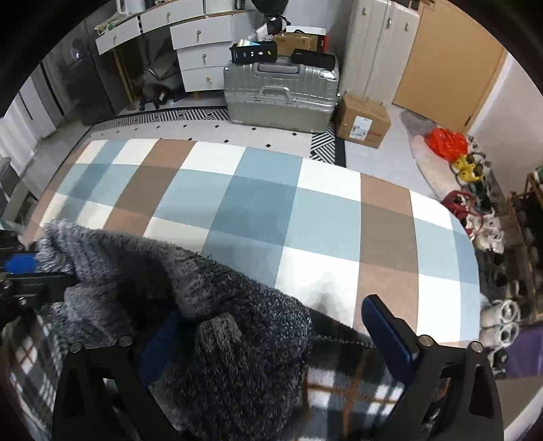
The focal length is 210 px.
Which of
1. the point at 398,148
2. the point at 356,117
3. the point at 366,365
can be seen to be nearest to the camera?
the point at 366,365

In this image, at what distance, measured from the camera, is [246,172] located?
17.8 cm

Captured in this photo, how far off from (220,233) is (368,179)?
0.142 meters

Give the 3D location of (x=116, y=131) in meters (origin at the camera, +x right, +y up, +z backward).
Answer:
(-1.009, 0.645, -0.904)

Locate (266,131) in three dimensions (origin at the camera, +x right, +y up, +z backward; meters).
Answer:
(-0.046, 0.443, -0.822)

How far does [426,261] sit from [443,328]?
0.201 feet

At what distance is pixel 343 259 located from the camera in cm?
14.4

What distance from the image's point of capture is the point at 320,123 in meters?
0.734

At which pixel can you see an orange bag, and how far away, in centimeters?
(445, 142), 80.4 centimeters

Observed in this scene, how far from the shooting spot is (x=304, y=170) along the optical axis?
0.183m

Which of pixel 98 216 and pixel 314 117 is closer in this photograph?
pixel 98 216

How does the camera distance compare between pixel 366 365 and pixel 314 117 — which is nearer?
pixel 366 365

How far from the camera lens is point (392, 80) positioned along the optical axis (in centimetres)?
61.7

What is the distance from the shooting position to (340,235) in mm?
152

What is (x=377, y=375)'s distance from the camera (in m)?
0.104

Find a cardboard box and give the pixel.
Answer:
[363, 122]

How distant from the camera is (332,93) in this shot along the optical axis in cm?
60.5

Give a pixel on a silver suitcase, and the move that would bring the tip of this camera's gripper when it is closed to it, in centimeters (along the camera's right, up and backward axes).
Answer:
(282,95), offset (1.7, 54.5, -51.6)

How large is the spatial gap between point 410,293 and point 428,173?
3.168ft

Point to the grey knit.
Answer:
(238, 339)

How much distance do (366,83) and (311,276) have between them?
94.8 centimetres
